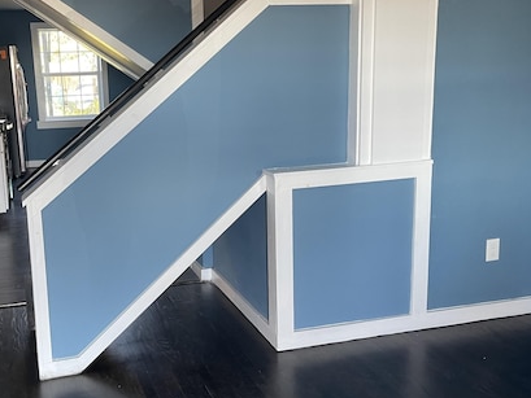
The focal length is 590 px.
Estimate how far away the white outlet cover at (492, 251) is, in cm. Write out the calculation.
Edge pixels: (493, 238), (492, 262)
Actual span: about 13.0 cm
Span in pixels = sqrt((493 - 492)^2 + (262 - 238)^2) = 24 px
Distance from the camera = focal length * actual span / span in pixels = 590 * 13.0 / 24 = 319.6 cm
